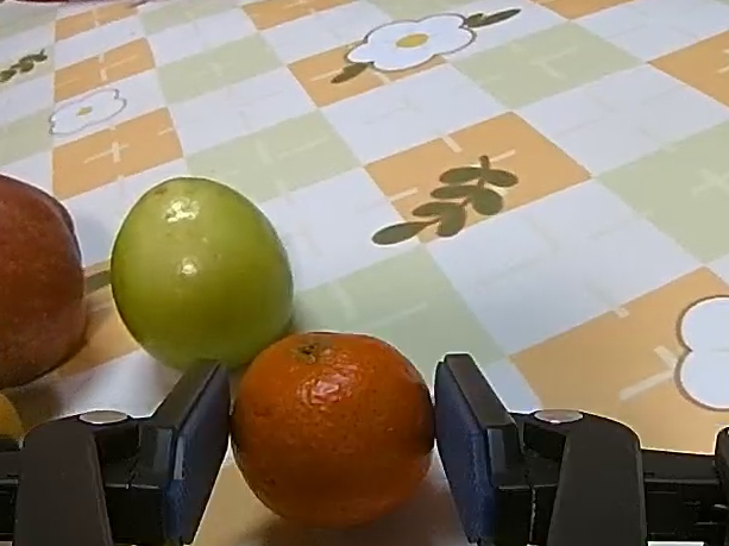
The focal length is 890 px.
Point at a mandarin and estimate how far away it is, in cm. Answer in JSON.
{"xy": [328, 408], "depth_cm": 13.9}
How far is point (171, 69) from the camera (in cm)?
42.4
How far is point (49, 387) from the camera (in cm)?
23.6
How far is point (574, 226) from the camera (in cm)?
23.5
